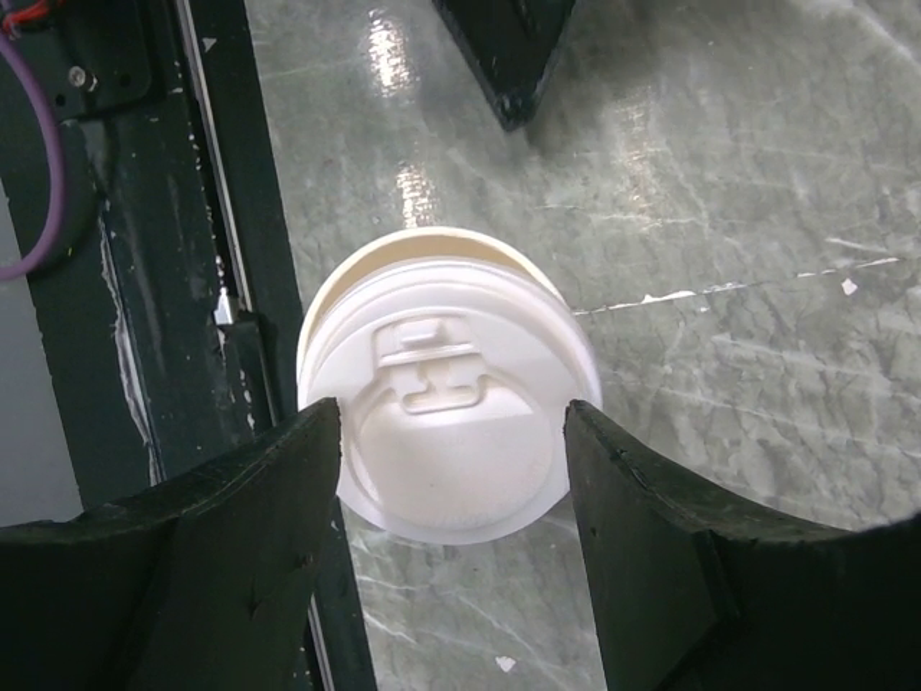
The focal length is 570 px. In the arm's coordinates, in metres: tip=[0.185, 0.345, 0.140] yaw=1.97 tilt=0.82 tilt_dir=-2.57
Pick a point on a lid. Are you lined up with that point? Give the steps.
Lid: at (452, 360)
Spot straight below the gripper: (451, 412)
Gap right in the image ≈ 0.000 m
Gap up in the image ≈ 0.014 m
Image right, in the arm's axes = (cos(yaw), sin(yaw)) = (cos(1.97), sin(1.97)) = (-0.389, 0.921)
Image up, in the arm's axes = (-sin(yaw), cos(yaw)) = (-0.921, -0.389)
Move = gap right * image right + gap up * image up = 0.000 * (-0.389, 0.921) + 0.014 * (-0.921, -0.389) = (-0.013, -0.005) m
Goal = tip + move = (0.185, 0.345) + (-0.013, -0.005) = (0.172, 0.340) m
Distance to move = sqrt((-0.013)^2 + (-0.005)^2) = 0.014 m
Lined up (within 0.02 m)? 0.014 < 0.02, so yes
